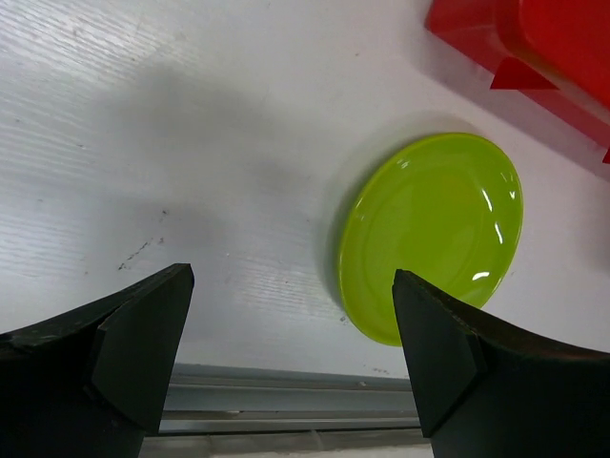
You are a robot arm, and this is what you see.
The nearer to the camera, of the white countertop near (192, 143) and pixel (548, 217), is the white countertop near (192, 143).
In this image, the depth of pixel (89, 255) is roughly 18.4cm.
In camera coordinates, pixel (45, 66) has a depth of 15.3cm.
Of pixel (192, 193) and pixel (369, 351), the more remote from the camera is pixel (369, 351).
